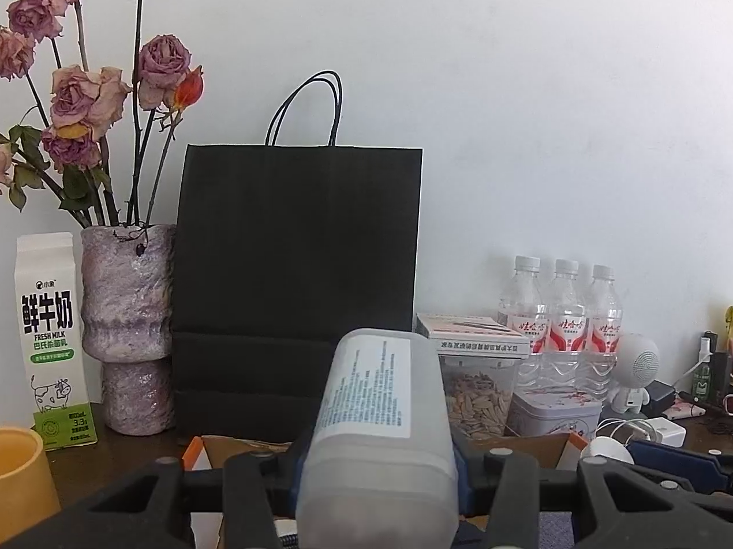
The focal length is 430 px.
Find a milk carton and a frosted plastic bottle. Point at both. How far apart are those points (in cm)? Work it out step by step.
Milk carton: pixel (46, 271), depth ≈ 34.2 cm
Frosted plastic bottle: pixel (377, 487), depth ≈ 9.4 cm
Gap in the image plane ≈ 35.7 cm
Depth gap = 34.2 − 9.4 = 24.8 cm
Total distance = √(gap in the image plane² + depth gap²) = √(35.7² + 24.8²) = 43.5 cm
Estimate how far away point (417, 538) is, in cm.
9.1
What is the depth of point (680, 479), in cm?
13.1
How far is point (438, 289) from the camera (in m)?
0.56
